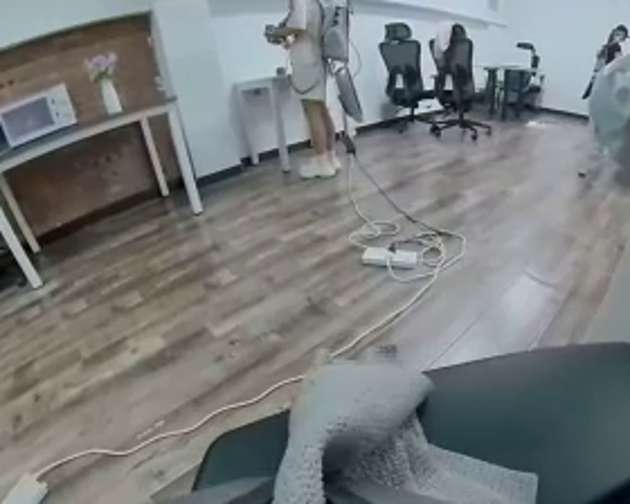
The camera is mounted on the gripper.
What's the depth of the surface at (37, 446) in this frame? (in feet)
Estimated at 2.4 feet.
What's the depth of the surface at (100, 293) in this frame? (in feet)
Estimated at 4.8 feet.
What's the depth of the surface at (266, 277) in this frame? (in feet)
Estimated at 4.6 feet.
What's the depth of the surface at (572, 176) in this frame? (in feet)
Estimated at 7.4 feet.
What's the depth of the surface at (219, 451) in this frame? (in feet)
Estimated at 0.4 feet.
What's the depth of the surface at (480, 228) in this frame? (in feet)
Estimated at 5.3 feet.
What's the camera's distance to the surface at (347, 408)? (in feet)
0.3 feet or so.
